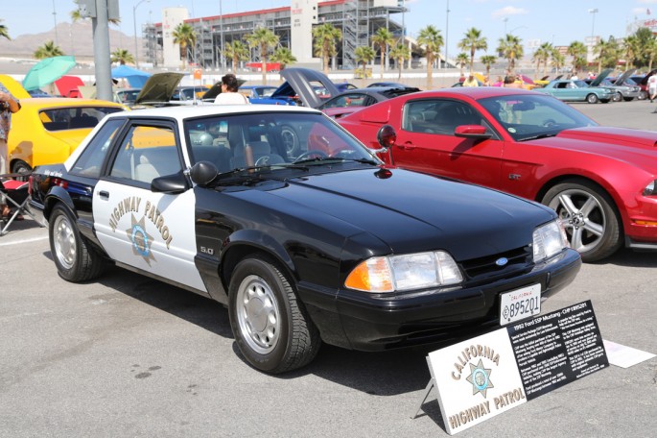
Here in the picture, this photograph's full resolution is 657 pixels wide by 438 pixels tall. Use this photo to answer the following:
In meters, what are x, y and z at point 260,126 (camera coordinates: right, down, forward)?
(-0.47, -0.64, 4.82)

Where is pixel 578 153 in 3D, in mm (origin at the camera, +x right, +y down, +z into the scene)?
(2208, -580, 6141)

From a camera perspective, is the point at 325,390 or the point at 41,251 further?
the point at 41,251

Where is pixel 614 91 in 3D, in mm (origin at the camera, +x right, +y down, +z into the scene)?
(15525, -6903, 37812)

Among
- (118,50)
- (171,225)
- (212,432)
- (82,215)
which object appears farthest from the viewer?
(118,50)

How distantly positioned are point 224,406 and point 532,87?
37.5 meters

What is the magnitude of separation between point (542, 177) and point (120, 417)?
172 inches

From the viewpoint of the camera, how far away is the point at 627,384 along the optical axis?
3635mm

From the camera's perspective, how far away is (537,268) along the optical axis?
149 inches

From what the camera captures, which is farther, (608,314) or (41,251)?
(41,251)

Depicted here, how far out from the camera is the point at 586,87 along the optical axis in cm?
3775

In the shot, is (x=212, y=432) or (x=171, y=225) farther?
(x=171, y=225)

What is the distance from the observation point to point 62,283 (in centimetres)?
594

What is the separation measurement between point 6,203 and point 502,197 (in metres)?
6.20

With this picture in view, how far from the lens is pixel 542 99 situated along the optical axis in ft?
24.4

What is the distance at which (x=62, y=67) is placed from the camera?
14742 millimetres

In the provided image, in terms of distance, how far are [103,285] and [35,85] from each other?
407 inches

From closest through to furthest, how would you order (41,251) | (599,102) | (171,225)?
(171,225) < (41,251) < (599,102)

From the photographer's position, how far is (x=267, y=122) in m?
4.87

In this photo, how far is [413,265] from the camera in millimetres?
3398

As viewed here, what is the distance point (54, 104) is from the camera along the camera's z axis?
32.7ft

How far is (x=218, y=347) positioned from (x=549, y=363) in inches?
78.3

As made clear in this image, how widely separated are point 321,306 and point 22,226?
20.9ft
